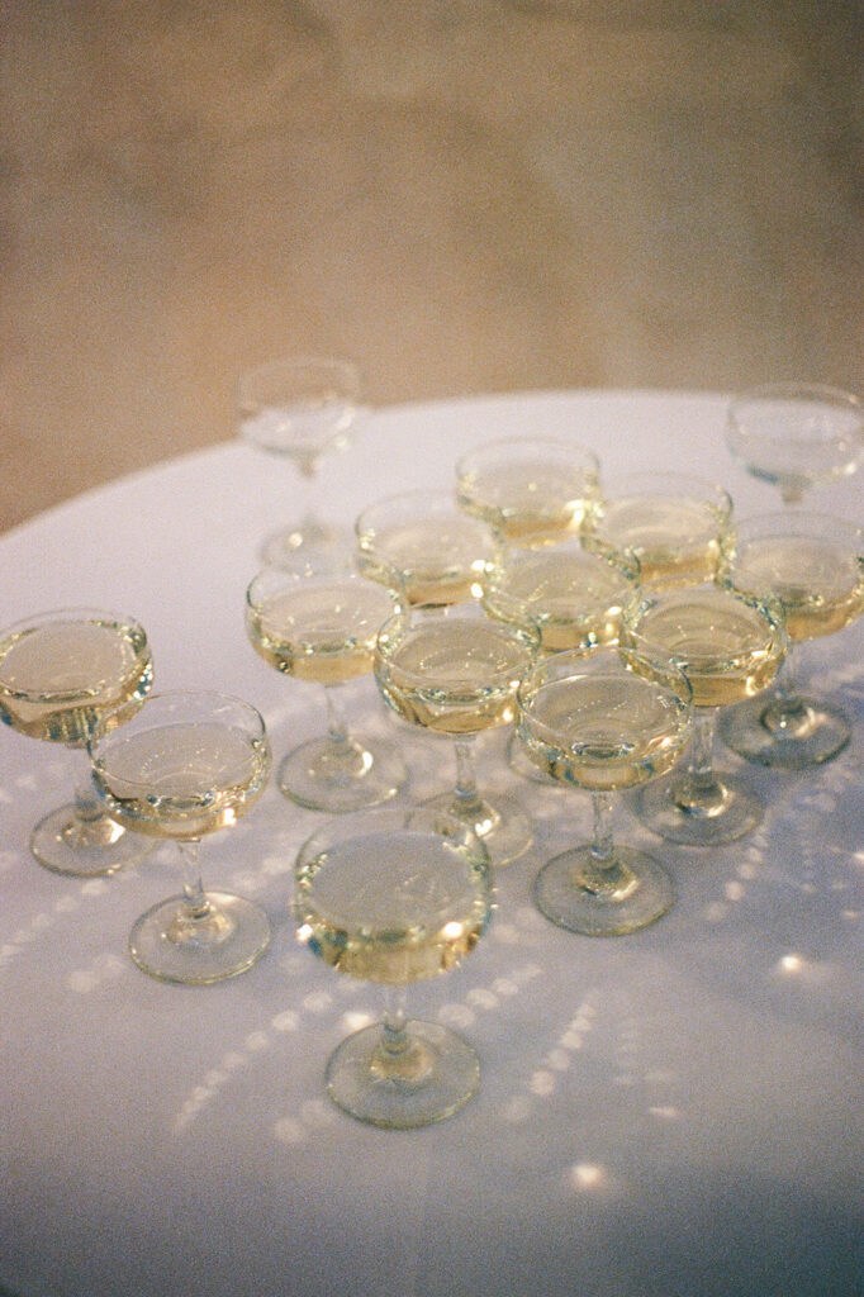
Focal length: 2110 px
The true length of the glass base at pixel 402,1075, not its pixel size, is 7.2 cm.
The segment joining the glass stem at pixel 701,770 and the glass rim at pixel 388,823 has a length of 26.0 cm.
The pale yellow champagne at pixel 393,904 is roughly 8.9 cm across.
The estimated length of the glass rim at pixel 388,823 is 8.1 cm.
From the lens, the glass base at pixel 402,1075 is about 100.1 cm away.
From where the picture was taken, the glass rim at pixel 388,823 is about 100.7 cm away.
